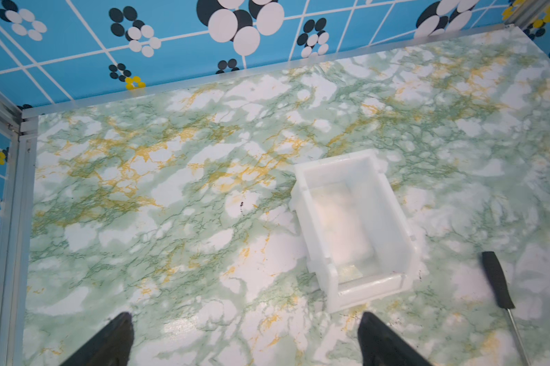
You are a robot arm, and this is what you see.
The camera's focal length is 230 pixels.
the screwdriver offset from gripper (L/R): 37.0 centimeters to the right.
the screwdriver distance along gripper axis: 19.7 centimeters.
